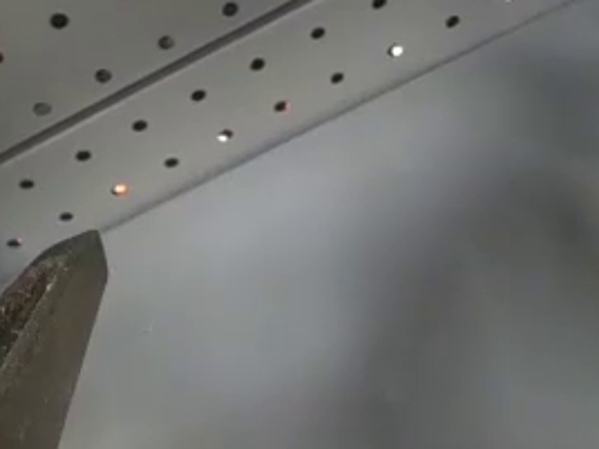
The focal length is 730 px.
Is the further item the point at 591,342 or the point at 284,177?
the point at 284,177

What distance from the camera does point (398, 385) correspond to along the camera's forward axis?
23.2 centimetres

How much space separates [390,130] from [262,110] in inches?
1.90

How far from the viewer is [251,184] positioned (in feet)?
0.96

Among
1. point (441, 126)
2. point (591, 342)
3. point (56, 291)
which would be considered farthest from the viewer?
point (441, 126)

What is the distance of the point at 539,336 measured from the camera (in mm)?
227

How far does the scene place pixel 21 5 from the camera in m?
0.23

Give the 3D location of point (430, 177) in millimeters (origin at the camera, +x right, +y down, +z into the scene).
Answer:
(47, -17, 269)

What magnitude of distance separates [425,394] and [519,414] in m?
0.03

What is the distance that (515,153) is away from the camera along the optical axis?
0.26 meters

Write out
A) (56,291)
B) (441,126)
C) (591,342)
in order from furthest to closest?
(441,126)
(591,342)
(56,291)

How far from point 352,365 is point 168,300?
0.08 metres

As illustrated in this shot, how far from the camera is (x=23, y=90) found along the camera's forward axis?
0.25 metres

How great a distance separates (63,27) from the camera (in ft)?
0.78

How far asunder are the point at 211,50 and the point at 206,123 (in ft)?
0.10

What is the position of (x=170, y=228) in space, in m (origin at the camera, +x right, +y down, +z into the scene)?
(-0.050, 0.002, 0.293)

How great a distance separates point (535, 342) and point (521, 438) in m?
0.03

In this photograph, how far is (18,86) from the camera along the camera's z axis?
0.806ft

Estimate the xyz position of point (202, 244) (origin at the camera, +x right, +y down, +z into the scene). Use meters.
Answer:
(-0.037, 0.008, 0.285)

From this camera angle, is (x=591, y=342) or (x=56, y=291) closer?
(x=56, y=291)

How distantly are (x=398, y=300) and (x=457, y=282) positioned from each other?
2.0cm

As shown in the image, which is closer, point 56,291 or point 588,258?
point 56,291

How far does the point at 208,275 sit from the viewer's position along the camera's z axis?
27.6cm
